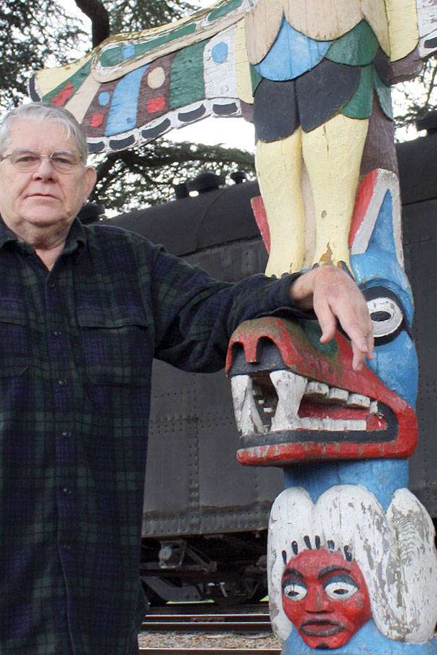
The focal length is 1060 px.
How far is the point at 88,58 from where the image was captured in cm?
406

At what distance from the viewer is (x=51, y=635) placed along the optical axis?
198cm

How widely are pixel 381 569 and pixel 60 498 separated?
758mm

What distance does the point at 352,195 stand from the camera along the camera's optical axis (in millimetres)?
2772

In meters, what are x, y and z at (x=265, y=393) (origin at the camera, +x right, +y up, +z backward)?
(0.10, -0.14, -2.26)

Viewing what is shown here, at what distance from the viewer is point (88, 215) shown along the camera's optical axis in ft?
8.60

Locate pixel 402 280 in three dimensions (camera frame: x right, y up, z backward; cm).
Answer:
(47, 12, -271)

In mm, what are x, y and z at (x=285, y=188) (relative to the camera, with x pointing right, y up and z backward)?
(182, 378, -2868)

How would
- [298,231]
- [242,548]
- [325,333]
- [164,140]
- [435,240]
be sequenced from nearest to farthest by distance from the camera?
[325,333]
[298,231]
[435,240]
[242,548]
[164,140]

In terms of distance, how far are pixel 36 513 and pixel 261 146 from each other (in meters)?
1.32

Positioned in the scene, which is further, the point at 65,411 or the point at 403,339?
the point at 403,339

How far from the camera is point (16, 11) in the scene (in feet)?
29.9

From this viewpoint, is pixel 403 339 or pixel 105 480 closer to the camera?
pixel 105 480

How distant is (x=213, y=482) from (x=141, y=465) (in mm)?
5146

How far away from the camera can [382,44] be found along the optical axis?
2.98m

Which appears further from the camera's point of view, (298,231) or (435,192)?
(435,192)

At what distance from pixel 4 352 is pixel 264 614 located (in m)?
8.78

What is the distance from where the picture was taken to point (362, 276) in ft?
8.79

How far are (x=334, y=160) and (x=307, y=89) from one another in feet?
0.76

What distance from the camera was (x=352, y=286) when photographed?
2.06m

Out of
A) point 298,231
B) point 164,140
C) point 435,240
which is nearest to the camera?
point 298,231

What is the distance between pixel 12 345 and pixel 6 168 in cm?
39

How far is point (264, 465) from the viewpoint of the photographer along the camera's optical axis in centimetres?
226
